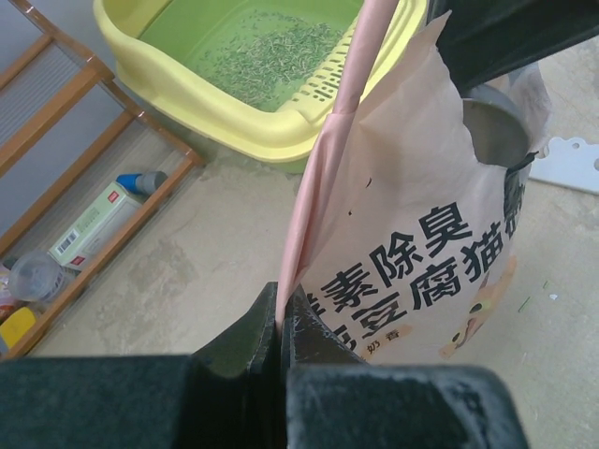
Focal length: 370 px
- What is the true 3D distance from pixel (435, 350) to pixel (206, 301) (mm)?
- ~273 millimeters
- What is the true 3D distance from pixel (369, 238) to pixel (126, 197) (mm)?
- ~369 millimeters
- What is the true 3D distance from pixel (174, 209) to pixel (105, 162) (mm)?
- ~164 millimeters
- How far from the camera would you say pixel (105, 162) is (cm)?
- ~54.4 centimeters
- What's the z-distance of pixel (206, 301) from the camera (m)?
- ~0.412 meters
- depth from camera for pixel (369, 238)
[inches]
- ~6.1 inches
